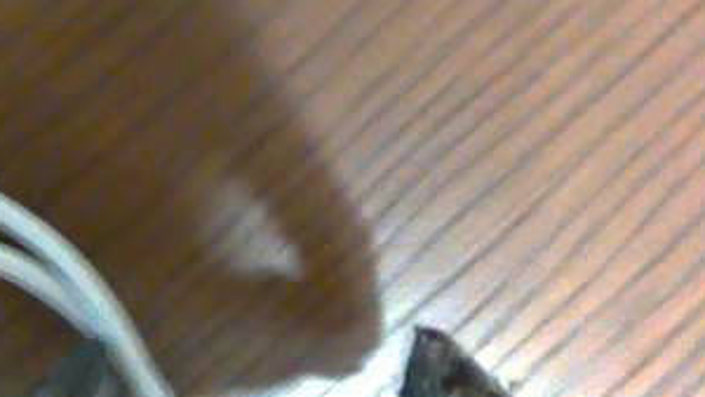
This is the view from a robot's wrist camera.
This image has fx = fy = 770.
- Tell me the distance from the camera to pixel (198, 348). Round it. Tell me briefly.
- Close to 0.10m.
- Depth reading at pixel (471, 351)? Round it. Tell me briefly.
- Pixel (471, 351) sits about 0.11m away.
- Depth to pixel (480, 5), please. Round it. Tell me briefly.
- 0.10m or so.
